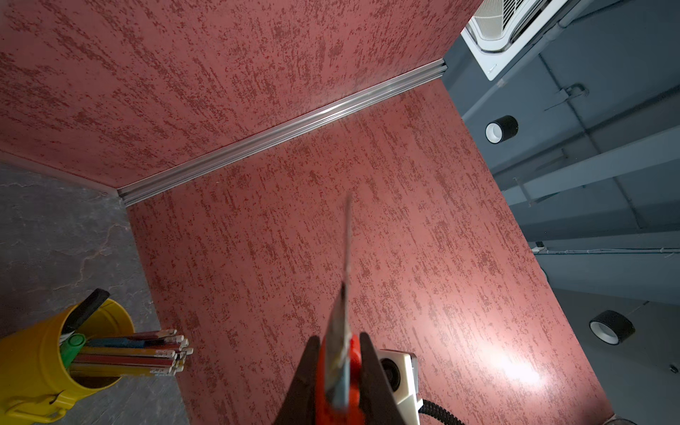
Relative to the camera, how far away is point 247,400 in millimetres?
567

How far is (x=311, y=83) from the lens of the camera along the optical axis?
0.545m

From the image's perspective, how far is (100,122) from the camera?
0.398 metres

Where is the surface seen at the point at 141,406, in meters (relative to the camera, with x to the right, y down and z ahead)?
(-0.335, 0.313, 0.409)

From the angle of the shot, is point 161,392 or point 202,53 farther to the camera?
point 161,392

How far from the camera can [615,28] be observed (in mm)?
1586

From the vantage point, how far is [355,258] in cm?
63.8

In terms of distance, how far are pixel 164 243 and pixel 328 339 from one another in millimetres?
695

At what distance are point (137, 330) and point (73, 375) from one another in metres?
0.233

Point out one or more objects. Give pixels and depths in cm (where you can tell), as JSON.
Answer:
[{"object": "blade", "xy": [347, 238]}, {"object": "red-black utility knife", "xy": [340, 350], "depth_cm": 6.8}]

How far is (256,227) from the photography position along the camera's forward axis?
0.633m

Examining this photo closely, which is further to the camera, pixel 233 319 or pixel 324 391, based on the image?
pixel 233 319

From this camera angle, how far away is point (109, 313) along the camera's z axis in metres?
0.304

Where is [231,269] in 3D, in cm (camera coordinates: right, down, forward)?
(-27.0, 13.9, 61.2)

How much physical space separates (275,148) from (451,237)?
0.540 m

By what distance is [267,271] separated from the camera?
0.617m

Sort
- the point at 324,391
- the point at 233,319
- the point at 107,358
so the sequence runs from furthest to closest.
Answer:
the point at 233,319 → the point at 107,358 → the point at 324,391

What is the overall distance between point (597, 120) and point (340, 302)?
2788 mm
